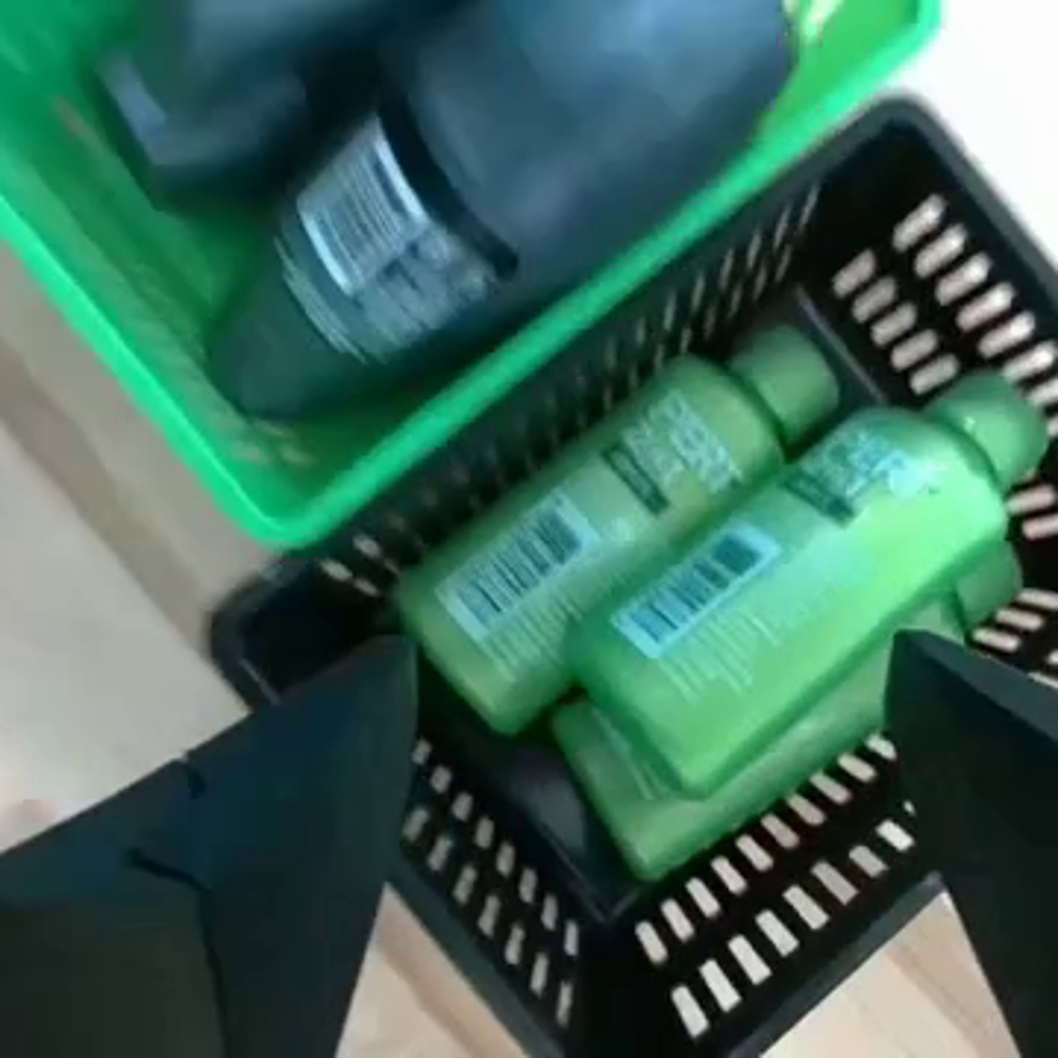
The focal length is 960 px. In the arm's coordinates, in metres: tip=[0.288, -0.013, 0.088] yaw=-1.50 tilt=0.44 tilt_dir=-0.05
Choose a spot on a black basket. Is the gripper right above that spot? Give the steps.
Black basket: at (683, 965)
Where the gripper would land: (625, 655)
Offset right in the image ~ 0.014 m
Offset up in the image ~ -0.060 m
Image right, in the arm's axes = (cos(yaw), sin(yaw)) = (cos(-1.50), sin(-1.50)) = (0.071, -0.997)
Image up, in the arm's axes = (-sin(yaw), cos(yaw)) = (0.997, 0.071)
Move = offset right * image right + offset up * image up = 0.014 * (0.071, -0.997) + (-0.060) * (0.997, 0.071) = (-0.059, -0.018) m
Target = tip + move = (0.288, -0.013) + (-0.059, -0.018) = (0.229, -0.031) m
Distance to move = sqrt((-0.059)**2 + (-0.018)**2) = 0.062 m
Lined up (within 0.02 m)? 0.062 >= 0.02, so no
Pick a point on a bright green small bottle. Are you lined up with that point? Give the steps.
Bright green small bottle: at (668, 824)
Where the gripper would land: (625, 655)
Offset right in the image ~ 0.010 m
Offset up in the image ~ -0.032 m
Image right, in the arm's axes = (cos(yaw), sin(yaw)) = (cos(-1.50), sin(-1.50)) = (0.071, -0.997)
Image up, in the arm's axes = (-sin(yaw), cos(yaw)) = (0.997, 0.071)
Move = offset right * image right + offset up * image up = 0.010 * (0.071, -0.997) + (-0.032) * (0.997, 0.071) = (-0.031, -0.012) m
Target = tip + move = (0.288, -0.013) + (-0.031, -0.012) = (0.257, -0.025) m
Distance to move = sqrt((-0.031)**2 + (-0.012)**2) = 0.033 m
Lined up (within 0.02 m)? 0.033 >= 0.02, so no
